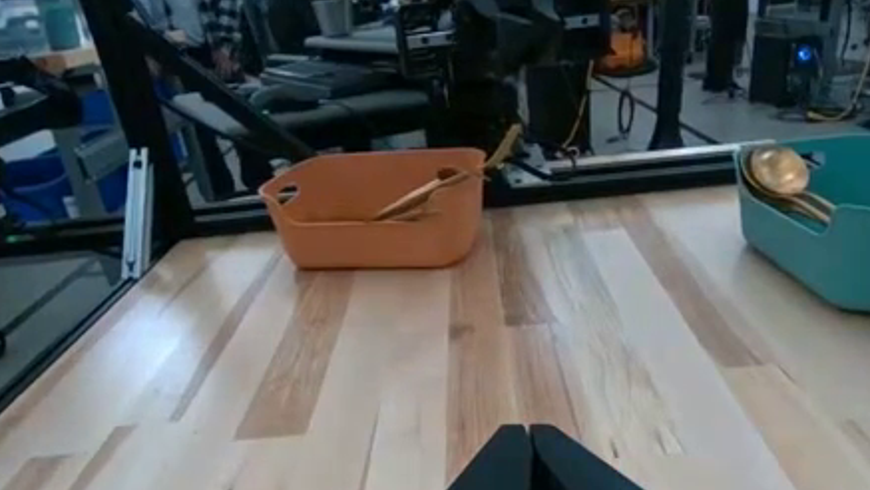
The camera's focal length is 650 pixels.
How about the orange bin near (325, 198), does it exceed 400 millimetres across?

No.

